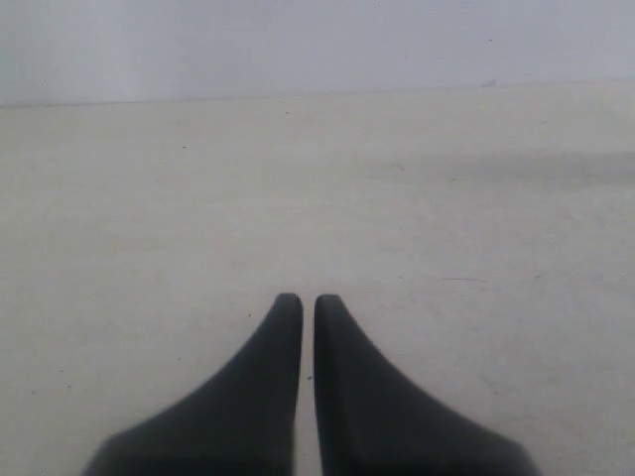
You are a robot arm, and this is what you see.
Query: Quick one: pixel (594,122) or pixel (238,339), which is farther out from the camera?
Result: pixel (594,122)
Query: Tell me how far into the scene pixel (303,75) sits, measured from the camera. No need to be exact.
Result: 0.67 m
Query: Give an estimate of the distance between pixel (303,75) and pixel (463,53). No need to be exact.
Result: 0.22 m
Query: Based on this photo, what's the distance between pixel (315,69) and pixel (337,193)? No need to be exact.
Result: 0.26 m
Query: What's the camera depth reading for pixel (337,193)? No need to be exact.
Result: 0.49 m
